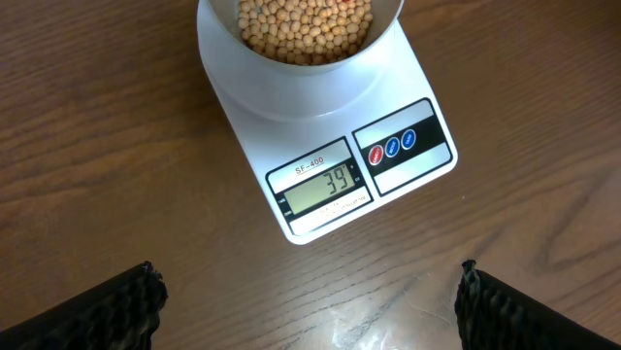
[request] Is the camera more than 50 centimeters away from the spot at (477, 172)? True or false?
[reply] false
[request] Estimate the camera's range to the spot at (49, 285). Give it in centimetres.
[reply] 24.1 centimeters
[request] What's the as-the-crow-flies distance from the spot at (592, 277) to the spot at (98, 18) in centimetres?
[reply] 46.9 centimeters
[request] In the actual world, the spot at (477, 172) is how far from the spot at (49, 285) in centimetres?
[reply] 35.6 centimeters
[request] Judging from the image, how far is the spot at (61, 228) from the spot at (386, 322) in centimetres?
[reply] 26.8 centimeters
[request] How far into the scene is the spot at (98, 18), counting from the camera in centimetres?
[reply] 25.3 centimeters
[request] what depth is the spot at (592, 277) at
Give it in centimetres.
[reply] 27.1 centimeters
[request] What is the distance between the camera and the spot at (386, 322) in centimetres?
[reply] 25.7 centimeters
